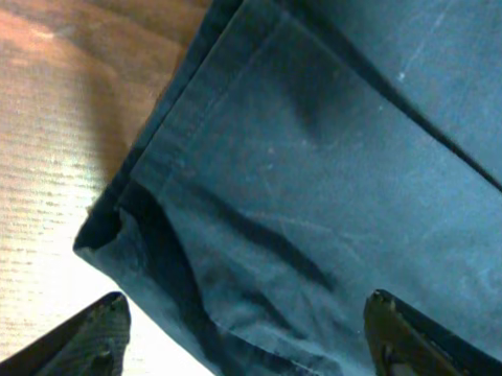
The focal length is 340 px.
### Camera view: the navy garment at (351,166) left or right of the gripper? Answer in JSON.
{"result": "right"}

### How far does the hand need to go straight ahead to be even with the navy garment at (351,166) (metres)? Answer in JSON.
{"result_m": 0.069}

